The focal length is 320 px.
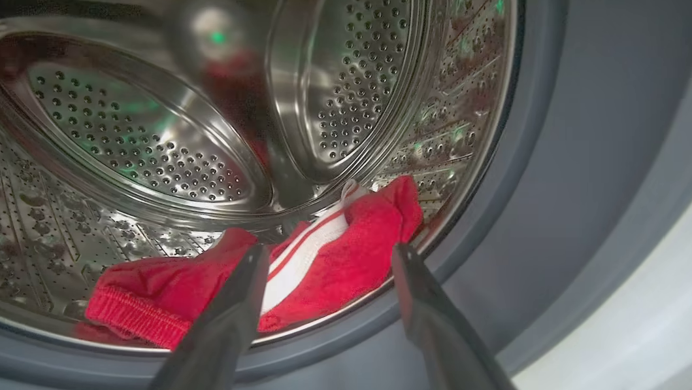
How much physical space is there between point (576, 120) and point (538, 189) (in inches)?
1.28

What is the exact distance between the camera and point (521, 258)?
0.152 meters

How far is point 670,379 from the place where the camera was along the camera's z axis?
0.525 feet

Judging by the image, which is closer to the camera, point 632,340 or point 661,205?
point 661,205

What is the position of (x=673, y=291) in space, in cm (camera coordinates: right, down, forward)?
(14.7, 4.3, 13.8)

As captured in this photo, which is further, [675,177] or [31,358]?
[31,358]

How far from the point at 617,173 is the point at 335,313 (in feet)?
0.520

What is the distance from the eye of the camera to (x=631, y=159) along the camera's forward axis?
0.373ft

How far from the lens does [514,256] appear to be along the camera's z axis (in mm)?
156

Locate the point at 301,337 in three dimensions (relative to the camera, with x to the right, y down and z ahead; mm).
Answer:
(-29, 93, 197)

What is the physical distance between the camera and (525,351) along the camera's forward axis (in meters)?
0.138

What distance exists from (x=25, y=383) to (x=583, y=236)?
0.915ft

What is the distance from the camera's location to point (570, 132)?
0.140m

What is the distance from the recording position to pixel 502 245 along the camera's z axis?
164 mm

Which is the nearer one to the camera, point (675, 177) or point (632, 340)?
point (675, 177)

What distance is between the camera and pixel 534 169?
0.156 m

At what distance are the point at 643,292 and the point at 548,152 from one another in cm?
7.4

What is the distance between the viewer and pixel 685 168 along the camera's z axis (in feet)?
0.318

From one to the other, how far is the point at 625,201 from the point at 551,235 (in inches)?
1.27

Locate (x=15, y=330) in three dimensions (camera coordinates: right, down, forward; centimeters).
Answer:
(-17.2, 6.9, 14.3)

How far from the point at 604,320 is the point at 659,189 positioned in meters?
0.081
